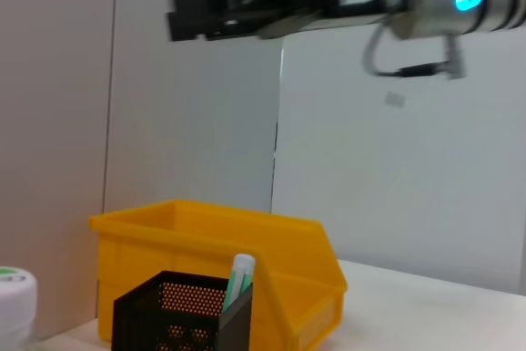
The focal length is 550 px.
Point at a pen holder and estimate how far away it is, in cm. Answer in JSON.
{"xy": [173, 314], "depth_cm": 34.1}
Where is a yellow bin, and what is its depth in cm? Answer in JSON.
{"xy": [178, 235], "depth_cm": 48.6}
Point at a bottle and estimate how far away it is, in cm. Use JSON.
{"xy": [16, 283], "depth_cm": 17.5}
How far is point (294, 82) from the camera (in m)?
0.933
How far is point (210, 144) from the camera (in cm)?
76.7
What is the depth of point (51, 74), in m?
0.514
